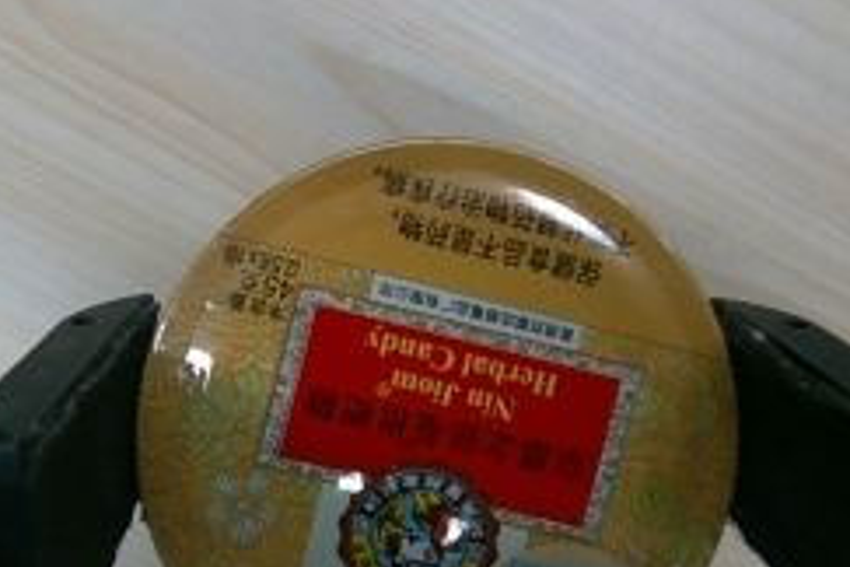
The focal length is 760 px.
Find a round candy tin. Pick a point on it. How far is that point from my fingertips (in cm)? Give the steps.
Where the fingertips would meet: at (422, 341), depth ≈ 11.2 cm
Round candy tin: at (438, 411), depth ≈ 7.7 cm
Forward = object depth - fingertip depth = 7.7 - 11.2 = -3.5 cm
Right of the fingertips ≈ -0.1 cm
Down from the fingertips ≈ 0.5 cm
Distance = √(forward² + right² + down²) = √((-3.5)² + (-0.1)² + 0.5²) = 3.5 cm
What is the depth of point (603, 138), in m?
0.151
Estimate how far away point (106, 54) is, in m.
0.139
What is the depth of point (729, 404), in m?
0.079
